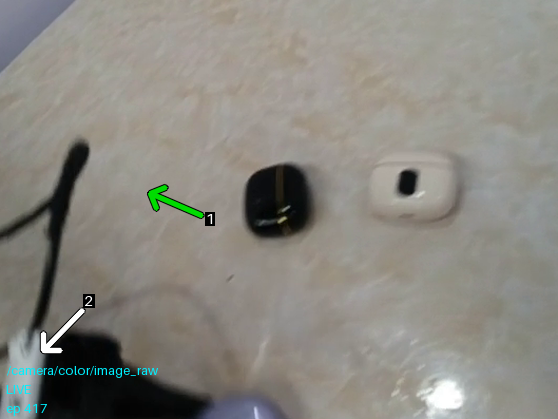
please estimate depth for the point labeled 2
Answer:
19.2 cm
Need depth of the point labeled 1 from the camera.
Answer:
43.1 cm
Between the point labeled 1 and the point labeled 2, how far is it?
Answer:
24.8 cm
